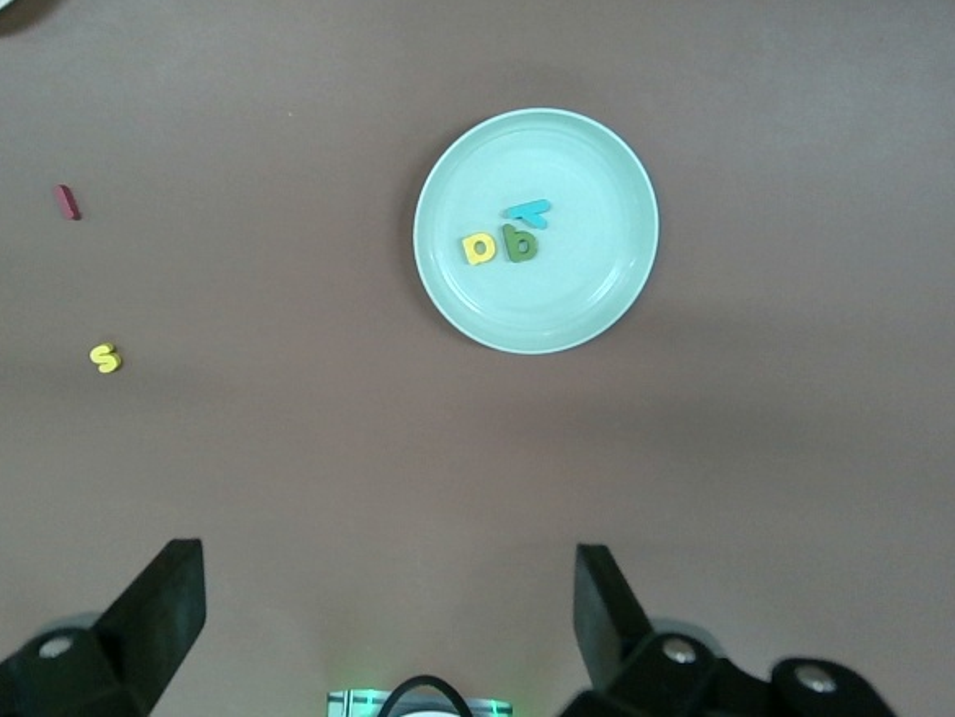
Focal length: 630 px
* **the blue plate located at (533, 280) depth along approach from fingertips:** 39 cm
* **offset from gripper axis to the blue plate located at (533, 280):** right by 10 cm, up by 6 cm
